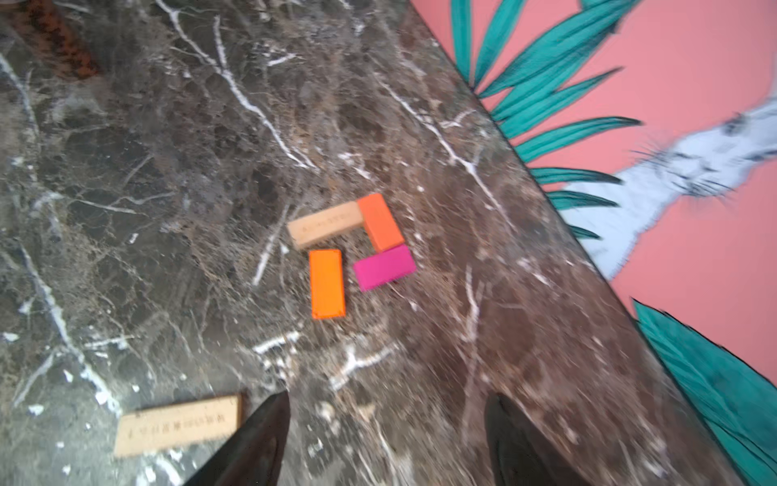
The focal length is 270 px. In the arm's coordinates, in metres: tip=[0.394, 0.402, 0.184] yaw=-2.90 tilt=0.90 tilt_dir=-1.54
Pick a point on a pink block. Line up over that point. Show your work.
Pink block: pixel (392, 264)
Where the gripper would land: (336, 387)
Error right in the image ~ 0.046 m
Error up in the image ~ 0.107 m
Image right, in the arm's axes = (cos(yaw), sin(yaw)) = (cos(-2.90), sin(-2.90)) = (-0.971, -0.239)
Image up, in the arm's axes = (-sin(yaw), cos(yaw)) = (0.239, -0.971)
Move = error right * image right + error up * image up = 0.046 * (-0.971, -0.239) + 0.107 * (0.239, -0.971) = (-0.019, -0.115) m
Goal = tip + move = (0.394, 0.402) + (-0.019, -0.115) = (0.375, 0.287) m
Distance to move = sqrt((-0.019)**2 + (-0.115)**2) = 0.117 m
Lined up to begin with (within 0.02 m)? 0.117 >= 0.02, so no
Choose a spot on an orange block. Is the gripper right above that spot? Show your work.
Orange block: pixel (381, 227)
Where the gripper would land: (336, 387)
Error right in the image ~ 0.034 m
Error up in the image ~ 0.145 m
Image right, in the arm's axes = (cos(yaw), sin(yaw)) = (cos(-2.90), sin(-2.90)) = (-0.971, -0.239)
Image up, in the arm's axes = (-sin(yaw), cos(yaw)) = (0.239, -0.971)
Move = error right * image right + error up * image up = 0.034 * (-0.971, -0.239) + 0.145 * (0.239, -0.971) = (0.002, -0.149) m
Goal = tip + move = (0.394, 0.402) + (0.002, -0.149) = (0.396, 0.253) m
Distance to move = sqrt(0.002**2 + (-0.149)**2) = 0.149 m
Lined up (within 0.02 m)? 0.149 >= 0.02, so no
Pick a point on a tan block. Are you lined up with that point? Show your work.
Tan block: pixel (163, 427)
Where the gripper would land: (336, 387)
Error right in the image ~ -0.122 m
Error up in the image ~ -0.024 m
Image right, in the arm's axes = (cos(yaw), sin(yaw)) = (cos(-2.90), sin(-2.90)) = (-0.971, -0.239)
Image up, in the arm's axes = (-sin(yaw), cos(yaw)) = (0.239, -0.971)
Move = error right * image right + error up * image up = -0.122 * (-0.971, -0.239) + (-0.024) * (0.239, -0.971) = (0.113, 0.052) m
Goal = tip + move = (0.394, 0.402) + (0.113, 0.052) = (0.507, 0.454) m
Distance to move = sqrt(0.113**2 + 0.052**2) = 0.124 m
Lined up (within 0.02 m)? 0.124 >= 0.02, so no
